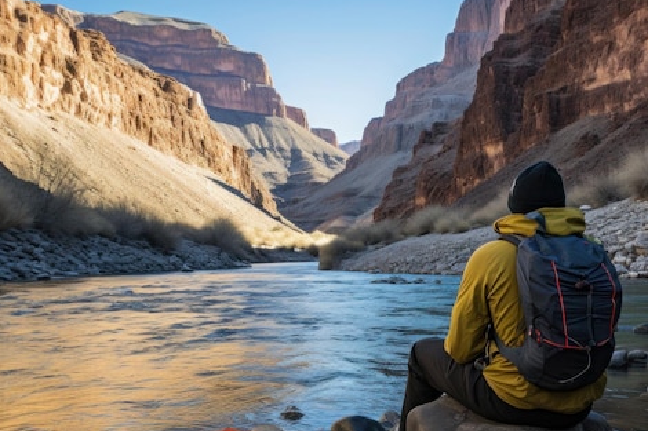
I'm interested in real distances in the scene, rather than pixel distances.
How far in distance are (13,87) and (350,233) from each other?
108ft

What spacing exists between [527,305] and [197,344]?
5.35 m

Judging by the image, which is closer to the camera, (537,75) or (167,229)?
(167,229)

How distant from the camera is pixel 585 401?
2.32m

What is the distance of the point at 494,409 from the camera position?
2426 mm

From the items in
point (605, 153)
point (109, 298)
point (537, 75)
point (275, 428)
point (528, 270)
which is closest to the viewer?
point (528, 270)

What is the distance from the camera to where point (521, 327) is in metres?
2.30

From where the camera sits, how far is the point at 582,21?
37045 mm

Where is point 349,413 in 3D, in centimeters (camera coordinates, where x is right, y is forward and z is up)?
(18, 394, -142)

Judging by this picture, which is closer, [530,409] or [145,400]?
[530,409]

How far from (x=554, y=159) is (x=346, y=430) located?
3138 cm

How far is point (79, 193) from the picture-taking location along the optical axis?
97.7ft

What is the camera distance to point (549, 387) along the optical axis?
7.29ft

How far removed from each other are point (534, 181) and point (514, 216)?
0.19m

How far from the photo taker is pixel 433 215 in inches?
1076

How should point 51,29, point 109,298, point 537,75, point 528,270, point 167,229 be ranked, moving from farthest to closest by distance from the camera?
point 51,29 > point 537,75 > point 167,229 > point 109,298 > point 528,270

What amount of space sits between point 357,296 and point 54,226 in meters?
14.5

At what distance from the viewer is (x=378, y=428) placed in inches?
131

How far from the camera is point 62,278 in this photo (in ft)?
60.0

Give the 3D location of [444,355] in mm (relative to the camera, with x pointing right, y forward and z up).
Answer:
(607, 2763, -707)

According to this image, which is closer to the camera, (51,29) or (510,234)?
(510,234)

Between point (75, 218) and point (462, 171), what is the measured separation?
1226 inches

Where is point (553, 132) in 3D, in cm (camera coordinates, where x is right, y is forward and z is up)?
(1481, 3572, 533)
